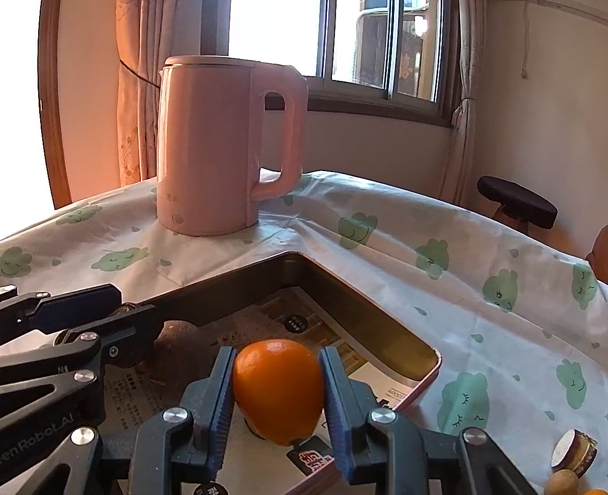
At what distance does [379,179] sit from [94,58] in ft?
4.95

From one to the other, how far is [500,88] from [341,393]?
2.58m

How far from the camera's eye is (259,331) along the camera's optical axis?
9.09 inches

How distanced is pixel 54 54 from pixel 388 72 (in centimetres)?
160.8

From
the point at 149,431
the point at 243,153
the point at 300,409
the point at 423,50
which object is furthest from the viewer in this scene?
the point at 423,50

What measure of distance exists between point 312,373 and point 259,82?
310mm

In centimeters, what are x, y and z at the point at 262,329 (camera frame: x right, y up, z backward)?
(-3.2, -6.3, -23.2)

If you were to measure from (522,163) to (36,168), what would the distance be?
2754 mm

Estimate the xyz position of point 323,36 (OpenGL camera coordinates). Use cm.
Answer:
(11.2, 96.9, -119.5)

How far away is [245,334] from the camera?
0.23 m

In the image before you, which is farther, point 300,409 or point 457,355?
point 457,355

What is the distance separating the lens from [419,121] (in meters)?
1.74

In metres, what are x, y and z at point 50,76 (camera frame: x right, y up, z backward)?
(-0.728, 0.539, -0.590)

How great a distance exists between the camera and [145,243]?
0.33m

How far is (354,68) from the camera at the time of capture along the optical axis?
143.2 centimetres

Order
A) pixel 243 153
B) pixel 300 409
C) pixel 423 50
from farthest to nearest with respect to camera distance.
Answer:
pixel 423 50 → pixel 243 153 → pixel 300 409

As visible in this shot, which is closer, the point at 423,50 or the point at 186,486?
the point at 186,486

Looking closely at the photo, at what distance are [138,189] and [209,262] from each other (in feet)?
0.70

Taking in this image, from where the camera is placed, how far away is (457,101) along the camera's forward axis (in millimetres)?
1868

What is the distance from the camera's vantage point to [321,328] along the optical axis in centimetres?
23.7

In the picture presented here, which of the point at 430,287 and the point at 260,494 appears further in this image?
the point at 430,287

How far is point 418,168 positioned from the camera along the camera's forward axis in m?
1.92

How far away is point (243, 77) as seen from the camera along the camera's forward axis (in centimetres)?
29.7
